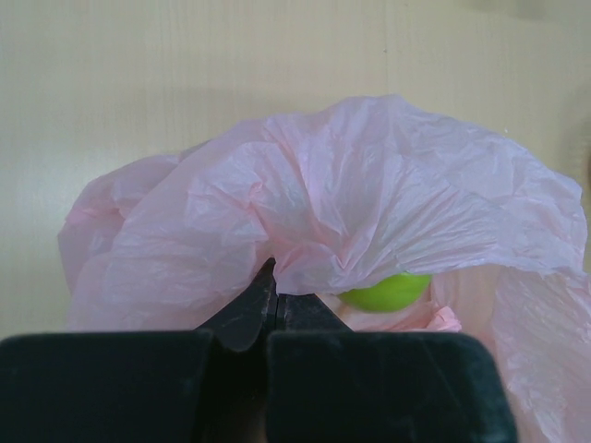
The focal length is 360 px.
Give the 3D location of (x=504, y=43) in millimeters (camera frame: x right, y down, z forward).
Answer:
(214, -190, 371)

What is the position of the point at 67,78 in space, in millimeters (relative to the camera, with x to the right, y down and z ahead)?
(-158, -102, 245)

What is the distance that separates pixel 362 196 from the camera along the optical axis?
0.144 m

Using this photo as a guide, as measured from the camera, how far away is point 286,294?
104 mm

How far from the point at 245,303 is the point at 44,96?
0.782 ft

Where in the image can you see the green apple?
[388,291]

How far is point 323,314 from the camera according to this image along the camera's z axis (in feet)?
0.293

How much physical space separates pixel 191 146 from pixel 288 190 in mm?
151

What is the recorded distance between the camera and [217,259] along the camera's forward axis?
0.484 ft

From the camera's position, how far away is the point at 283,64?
0.294m

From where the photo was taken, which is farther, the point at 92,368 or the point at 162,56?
the point at 162,56

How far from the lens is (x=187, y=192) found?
0.147 metres

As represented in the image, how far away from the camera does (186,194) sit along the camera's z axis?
14.7 cm

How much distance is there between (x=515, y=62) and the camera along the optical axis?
1.229 ft

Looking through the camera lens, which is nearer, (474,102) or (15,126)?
(15,126)

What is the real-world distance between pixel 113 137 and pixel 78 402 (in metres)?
0.260

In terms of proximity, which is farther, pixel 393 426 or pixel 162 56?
pixel 162 56

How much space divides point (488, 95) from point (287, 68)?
0.211 m
